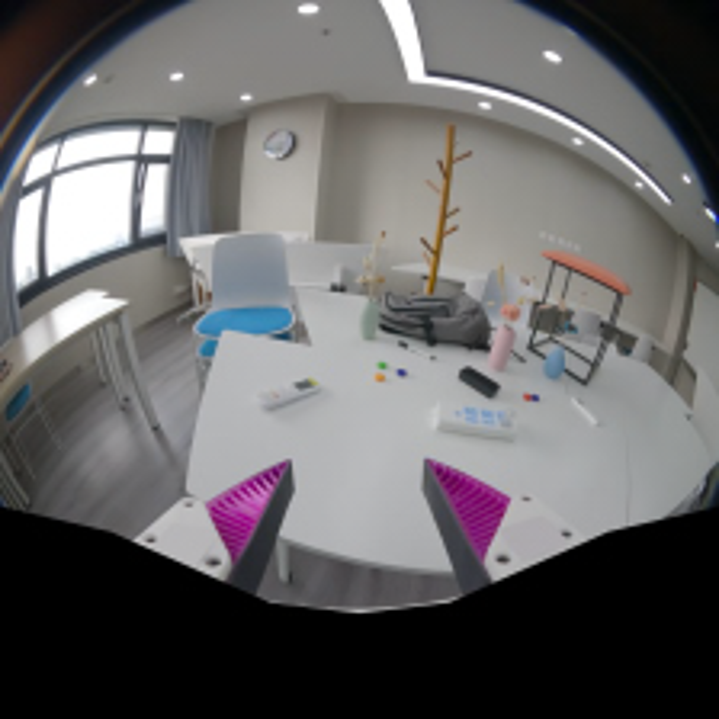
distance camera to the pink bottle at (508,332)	0.9 meters
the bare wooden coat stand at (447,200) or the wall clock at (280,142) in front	The bare wooden coat stand
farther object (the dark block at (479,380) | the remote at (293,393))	The dark block
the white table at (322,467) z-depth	0.5 meters
